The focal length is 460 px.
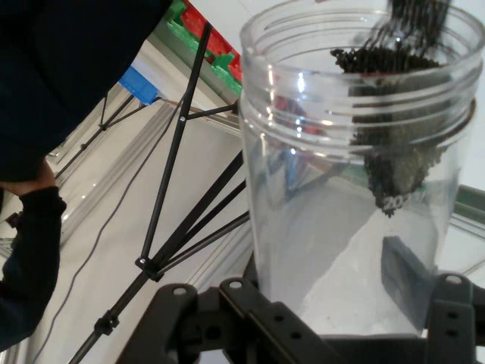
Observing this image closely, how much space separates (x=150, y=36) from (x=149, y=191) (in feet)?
3.367

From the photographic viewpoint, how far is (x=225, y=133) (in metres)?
1.863

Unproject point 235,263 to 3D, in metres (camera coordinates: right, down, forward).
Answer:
(-0.019, 0.205, 1.166)

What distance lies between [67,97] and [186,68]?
16.90 inches

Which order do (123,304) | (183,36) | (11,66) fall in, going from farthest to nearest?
(183,36) → (123,304) → (11,66)

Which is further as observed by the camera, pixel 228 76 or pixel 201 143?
pixel 201 143

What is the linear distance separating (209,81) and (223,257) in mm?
483

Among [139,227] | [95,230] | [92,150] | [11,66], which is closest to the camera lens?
[11,66]

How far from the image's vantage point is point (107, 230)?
7.212 feet

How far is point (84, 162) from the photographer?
10.042 ft

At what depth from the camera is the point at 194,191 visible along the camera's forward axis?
1.766 m

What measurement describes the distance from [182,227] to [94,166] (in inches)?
83.49

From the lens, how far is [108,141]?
2978mm

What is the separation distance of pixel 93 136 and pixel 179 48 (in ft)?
6.847

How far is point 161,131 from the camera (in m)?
2.520

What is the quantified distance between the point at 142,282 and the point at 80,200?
1942mm

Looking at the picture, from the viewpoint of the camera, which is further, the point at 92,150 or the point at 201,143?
the point at 92,150

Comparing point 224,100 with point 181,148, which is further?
point 181,148

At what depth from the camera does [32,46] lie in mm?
793

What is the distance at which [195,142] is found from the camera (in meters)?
2.023

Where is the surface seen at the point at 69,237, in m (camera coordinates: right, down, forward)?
(-0.925, 0.294, 2.478)

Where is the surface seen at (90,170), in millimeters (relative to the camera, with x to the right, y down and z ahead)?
(-960, -77, 2910)

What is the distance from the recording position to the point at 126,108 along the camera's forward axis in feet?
9.975
